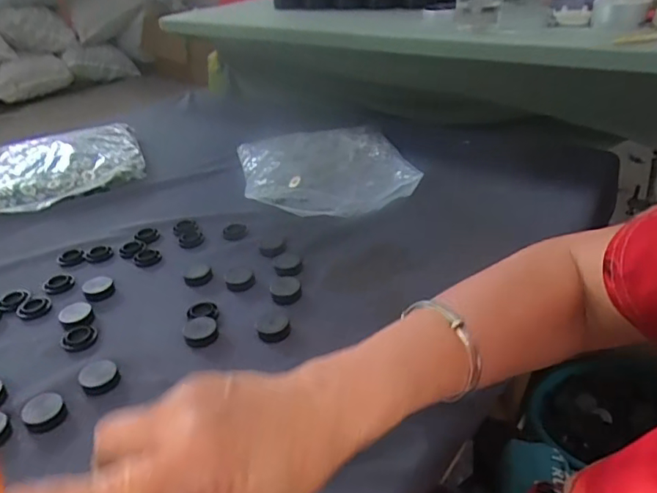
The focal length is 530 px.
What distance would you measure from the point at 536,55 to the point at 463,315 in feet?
1.617

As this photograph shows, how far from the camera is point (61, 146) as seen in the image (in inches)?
34.54

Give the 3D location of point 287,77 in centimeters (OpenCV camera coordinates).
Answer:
(-8.8, -35.8, 112.3)

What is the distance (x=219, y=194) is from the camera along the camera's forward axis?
0.772 metres

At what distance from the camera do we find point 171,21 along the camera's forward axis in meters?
1.048

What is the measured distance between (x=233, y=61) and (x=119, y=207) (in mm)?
514

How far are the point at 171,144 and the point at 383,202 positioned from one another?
0.664 m

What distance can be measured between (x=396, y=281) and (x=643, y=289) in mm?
344

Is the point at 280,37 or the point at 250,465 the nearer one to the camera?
the point at 250,465

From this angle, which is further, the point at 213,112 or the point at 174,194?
the point at 213,112

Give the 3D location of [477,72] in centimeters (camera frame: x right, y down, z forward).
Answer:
(22.5, -26.2, 79.9)

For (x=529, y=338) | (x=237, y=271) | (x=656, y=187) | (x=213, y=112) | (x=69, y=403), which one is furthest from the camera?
(x=213, y=112)

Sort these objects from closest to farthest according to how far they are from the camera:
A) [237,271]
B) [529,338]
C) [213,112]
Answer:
[529,338] < [237,271] < [213,112]

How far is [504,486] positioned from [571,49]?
0.602 metres

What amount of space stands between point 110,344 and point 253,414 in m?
0.335

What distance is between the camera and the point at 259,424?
241 mm

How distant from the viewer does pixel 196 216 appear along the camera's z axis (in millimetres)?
736

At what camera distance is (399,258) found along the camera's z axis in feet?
2.177

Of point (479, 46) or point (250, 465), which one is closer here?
point (250, 465)

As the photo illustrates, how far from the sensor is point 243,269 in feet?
2.031

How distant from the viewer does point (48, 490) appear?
22.8 cm

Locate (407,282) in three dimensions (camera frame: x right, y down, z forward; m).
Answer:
(0.093, 0.043, 0.624)

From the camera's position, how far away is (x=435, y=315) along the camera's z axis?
315mm
